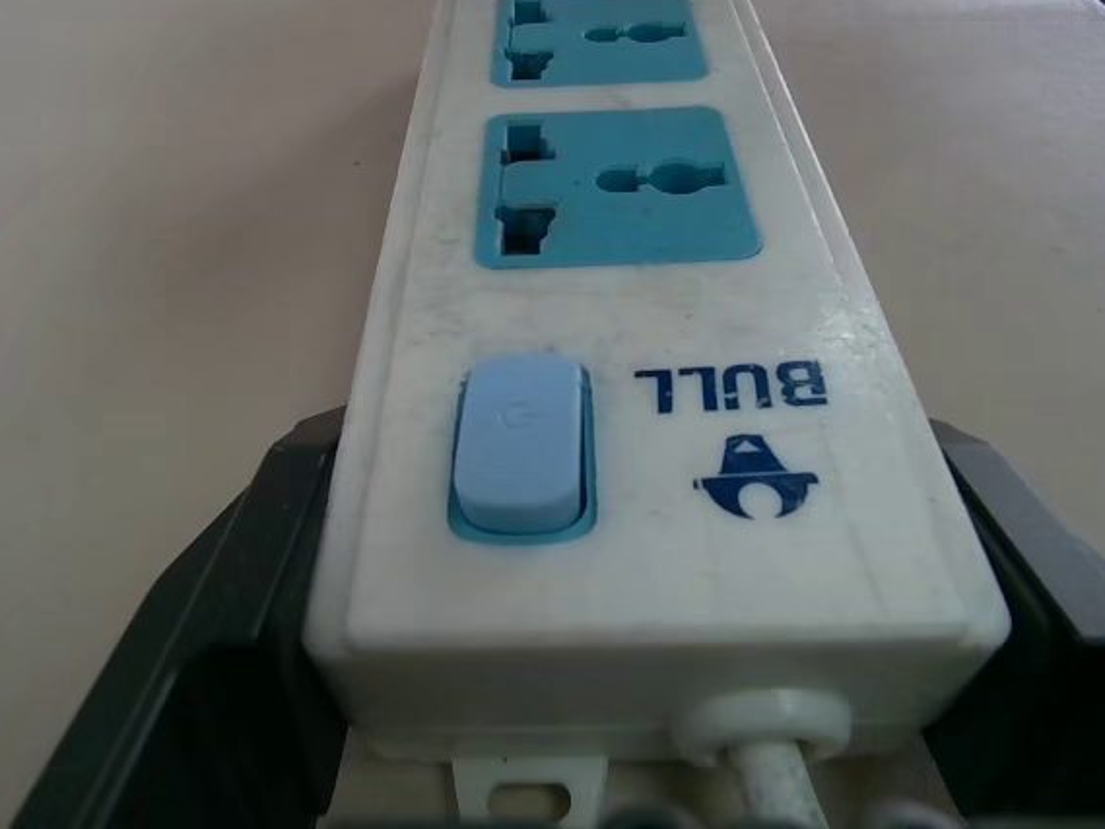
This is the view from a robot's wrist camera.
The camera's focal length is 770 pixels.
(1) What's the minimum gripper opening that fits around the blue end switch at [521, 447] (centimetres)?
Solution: ~1.2 cm.
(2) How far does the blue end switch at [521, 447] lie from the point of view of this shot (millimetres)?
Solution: ~65 mm.
